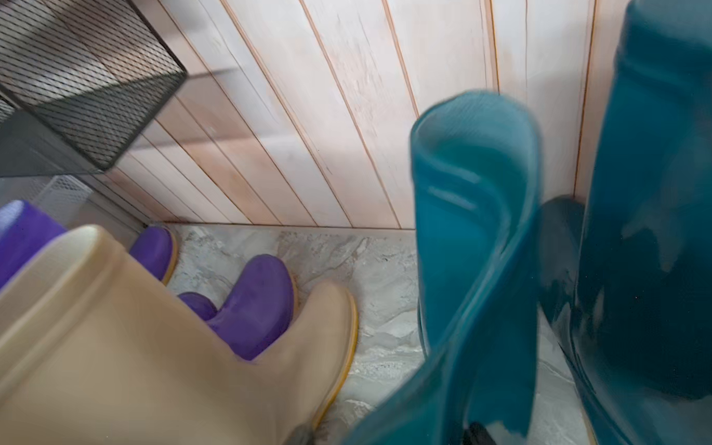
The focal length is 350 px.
What distance separates the spot at (256, 362) from the camera?
Answer: Approx. 32.3 centimeters.
Find the depth of the spot at (360, 104).
Answer: Approx. 36.1 centimeters.
Is the spot at (275, 273) at a shallower depth than the spot at (387, 134)? True or false?
Answer: False.
